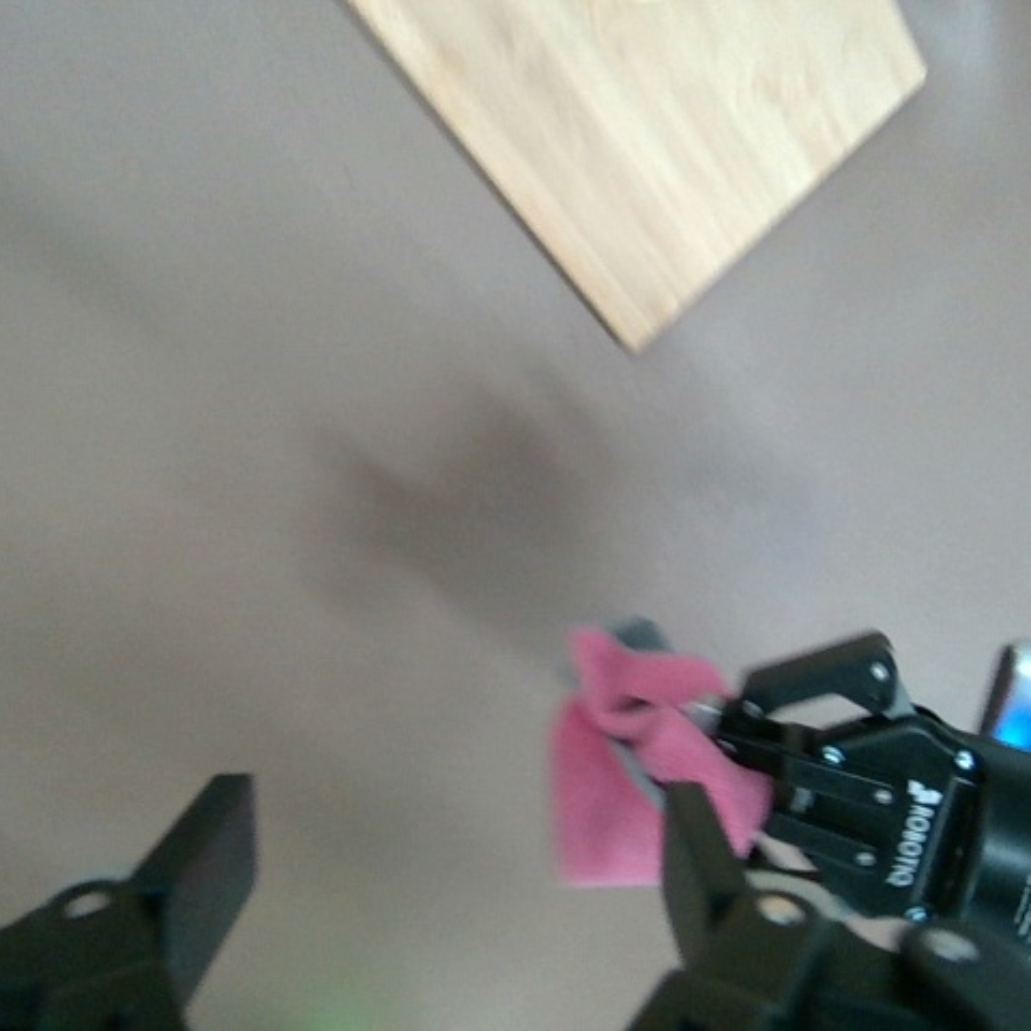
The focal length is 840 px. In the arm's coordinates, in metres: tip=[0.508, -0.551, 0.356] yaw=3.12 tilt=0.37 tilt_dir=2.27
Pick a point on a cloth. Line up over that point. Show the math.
Cloth: at (600, 821)
Spot straight below the gripper: (341, 425)
Offset right in the picture ≈ 0.058 m
Offset up in the picture ≈ -0.070 m
Picture right, in the arm's axes = (cos(yaw), sin(yaw)) = (cos(3.12), sin(3.12)) = (-1.000, 0.022)
Picture up, in the arm's axes = (-sin(yaw), cos(yaw)) = (-0.022, -1.000)
Move = offset right × picture right + offset up × picture up = 0.058 × (-1.000, 0.022) + (-0.070) × (-0.022, -1.000) = (-0.056, 0.071) m
Target = tip + move = (0.508, -0.551) + (-0.056, 0.071) = (0.452, -0.480) m
Distance to move = √((-0.056)² + 0.071²) = 0.090 m
Lined up before moving (within 0.02 m)? 0.090 ≥ 0.02, so no
